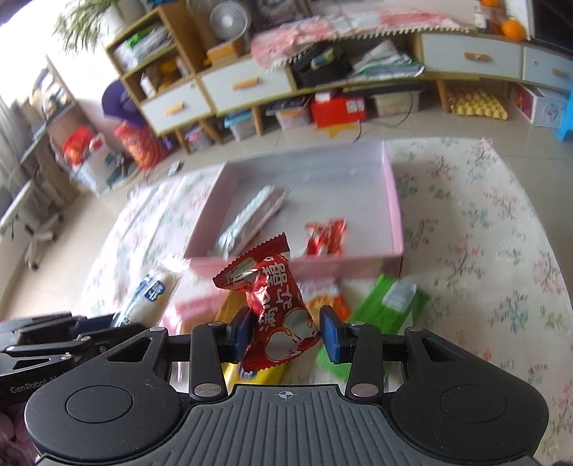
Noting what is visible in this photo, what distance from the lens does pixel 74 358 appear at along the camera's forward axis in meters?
0.10

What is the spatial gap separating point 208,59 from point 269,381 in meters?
1.22

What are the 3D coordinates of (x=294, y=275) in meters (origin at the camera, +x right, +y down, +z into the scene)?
(0.007, 0.030, 0.288)

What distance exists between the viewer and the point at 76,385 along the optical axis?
0.149 feet

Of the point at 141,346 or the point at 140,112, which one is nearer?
the point at 141,346

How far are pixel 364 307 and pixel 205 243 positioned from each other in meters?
0.23

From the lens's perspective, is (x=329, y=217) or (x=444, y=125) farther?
(x=444, y=125)

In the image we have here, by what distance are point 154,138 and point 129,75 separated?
0.45m

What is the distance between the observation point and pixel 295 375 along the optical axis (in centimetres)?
23.8

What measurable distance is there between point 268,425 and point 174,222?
0.45 meters

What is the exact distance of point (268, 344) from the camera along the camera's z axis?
4.62 inches

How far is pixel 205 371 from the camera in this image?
2.55 inches

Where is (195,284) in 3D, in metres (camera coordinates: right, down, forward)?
(-0.122, 0.048, 0.341)

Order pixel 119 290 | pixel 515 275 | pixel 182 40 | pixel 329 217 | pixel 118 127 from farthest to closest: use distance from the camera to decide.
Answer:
1. pixel 118 127
2. pixel 182 40
3. pixel 119 290
4. pixel 329 217
5. pixel 515 275

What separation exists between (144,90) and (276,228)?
1.24 m

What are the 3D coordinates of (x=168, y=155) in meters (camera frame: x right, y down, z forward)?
(-0.710, -0.557, 1.425)

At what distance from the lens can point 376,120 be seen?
994mm

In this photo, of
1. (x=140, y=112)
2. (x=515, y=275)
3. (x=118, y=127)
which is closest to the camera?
(x=515, y=275)

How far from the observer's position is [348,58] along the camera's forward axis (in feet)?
2.84

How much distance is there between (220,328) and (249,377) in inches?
6.40

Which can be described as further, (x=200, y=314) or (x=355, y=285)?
(x=355, y=285)

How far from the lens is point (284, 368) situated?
0.24 meters

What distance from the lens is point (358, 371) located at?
0.214 feet
